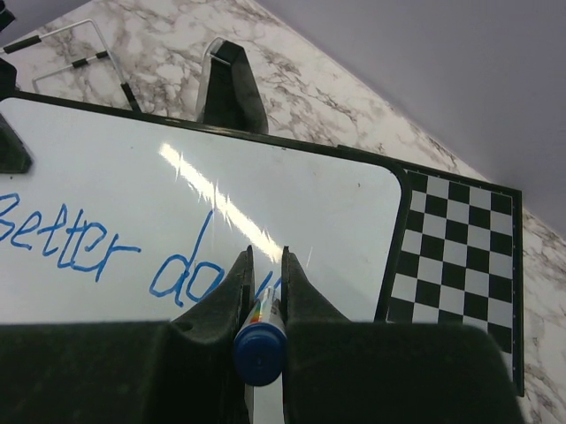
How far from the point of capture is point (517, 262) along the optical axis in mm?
527

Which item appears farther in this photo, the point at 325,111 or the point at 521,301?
the point at 325,111

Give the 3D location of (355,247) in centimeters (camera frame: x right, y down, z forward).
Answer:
(3.8, 1.8, 18.9)

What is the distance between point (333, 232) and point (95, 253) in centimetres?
14.6

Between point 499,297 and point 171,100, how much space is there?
2.068 ft

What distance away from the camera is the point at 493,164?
0.582 m

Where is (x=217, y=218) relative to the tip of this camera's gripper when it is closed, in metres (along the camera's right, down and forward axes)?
(-0.034, -0.017, 0.055)

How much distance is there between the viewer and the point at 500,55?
46.1 cm

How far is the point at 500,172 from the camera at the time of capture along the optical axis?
0.582 m

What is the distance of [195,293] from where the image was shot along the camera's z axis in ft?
0.646

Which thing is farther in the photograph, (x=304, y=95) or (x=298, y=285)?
(x=304, y=95)

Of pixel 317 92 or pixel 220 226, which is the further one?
pixel 317 92

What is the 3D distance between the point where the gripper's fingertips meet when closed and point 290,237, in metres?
0.048

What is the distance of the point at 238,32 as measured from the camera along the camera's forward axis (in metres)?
0.705

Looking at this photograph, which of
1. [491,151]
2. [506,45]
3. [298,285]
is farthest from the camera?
[491,151]

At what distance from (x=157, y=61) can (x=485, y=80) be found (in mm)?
570

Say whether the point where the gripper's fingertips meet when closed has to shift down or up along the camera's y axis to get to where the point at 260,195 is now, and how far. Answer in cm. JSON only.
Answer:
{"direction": "up", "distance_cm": 3.0}

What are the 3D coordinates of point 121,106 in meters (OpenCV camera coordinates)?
(-0.295, -0.194, 0.620)

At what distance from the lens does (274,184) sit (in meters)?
0.204

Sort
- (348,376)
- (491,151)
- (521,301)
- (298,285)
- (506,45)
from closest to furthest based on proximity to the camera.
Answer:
(348,376), (298,285), (506,45), (521,301), (491,151)

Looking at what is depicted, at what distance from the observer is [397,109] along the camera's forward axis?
25.71 inches

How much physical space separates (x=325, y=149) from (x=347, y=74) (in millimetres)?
538

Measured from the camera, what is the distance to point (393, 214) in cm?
19.1

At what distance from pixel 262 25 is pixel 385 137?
35.3 cm

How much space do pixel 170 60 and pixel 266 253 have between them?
0.608 m

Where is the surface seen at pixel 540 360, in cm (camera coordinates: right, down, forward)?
(36.6, 21.1, 49.2)

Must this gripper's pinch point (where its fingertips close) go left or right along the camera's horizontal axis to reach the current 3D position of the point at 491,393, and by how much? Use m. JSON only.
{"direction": "right", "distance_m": 0.024}
